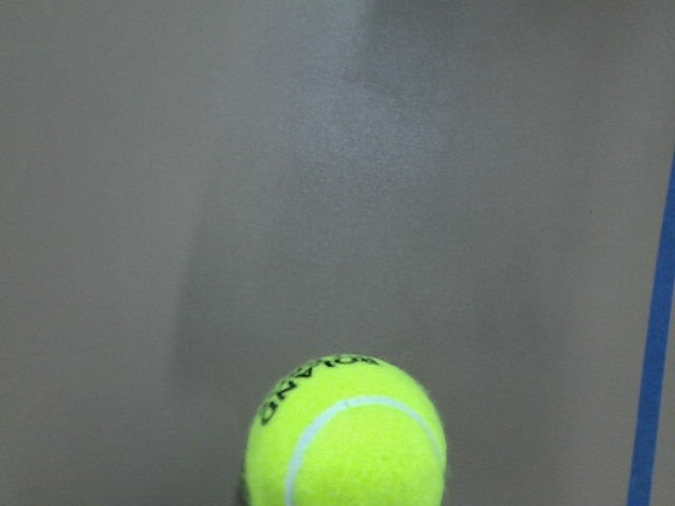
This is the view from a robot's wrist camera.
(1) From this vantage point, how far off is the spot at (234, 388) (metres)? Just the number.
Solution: 0.204
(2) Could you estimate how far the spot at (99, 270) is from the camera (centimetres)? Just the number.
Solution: 20.8
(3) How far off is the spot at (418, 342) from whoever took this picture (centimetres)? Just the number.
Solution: 21.3
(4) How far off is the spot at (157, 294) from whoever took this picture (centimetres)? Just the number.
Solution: 20.8
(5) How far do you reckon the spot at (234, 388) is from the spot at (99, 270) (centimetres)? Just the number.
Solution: 7.7
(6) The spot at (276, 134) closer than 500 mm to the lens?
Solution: yes
